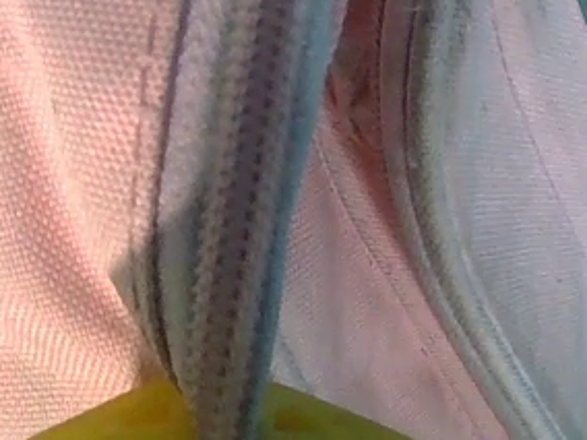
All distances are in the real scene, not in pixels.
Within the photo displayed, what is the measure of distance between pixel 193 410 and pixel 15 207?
3.6cm

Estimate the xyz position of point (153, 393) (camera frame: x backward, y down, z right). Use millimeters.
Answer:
(-84, 18, -15)

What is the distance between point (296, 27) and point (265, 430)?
1.53 inches

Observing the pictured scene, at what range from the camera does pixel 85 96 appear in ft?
0.277

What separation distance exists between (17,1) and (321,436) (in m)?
0.058

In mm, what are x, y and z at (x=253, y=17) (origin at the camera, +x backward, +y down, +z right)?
(-77, -20, -4)

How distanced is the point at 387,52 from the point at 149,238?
3.63 inches

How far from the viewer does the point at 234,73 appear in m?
0.078

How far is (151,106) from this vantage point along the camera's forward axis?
0.080 metres

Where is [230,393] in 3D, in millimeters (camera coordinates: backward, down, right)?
(-81, 17, -6)

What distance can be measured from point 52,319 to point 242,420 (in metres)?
0.039

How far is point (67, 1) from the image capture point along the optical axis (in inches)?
3.40

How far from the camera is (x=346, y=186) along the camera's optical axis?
0.561 ft

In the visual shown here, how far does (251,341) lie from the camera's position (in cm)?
8.0

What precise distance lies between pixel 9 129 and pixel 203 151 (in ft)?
0.102

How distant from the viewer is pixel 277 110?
0.078 m

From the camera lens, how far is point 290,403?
0.277 feet

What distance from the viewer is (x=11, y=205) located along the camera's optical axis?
0.100 meters
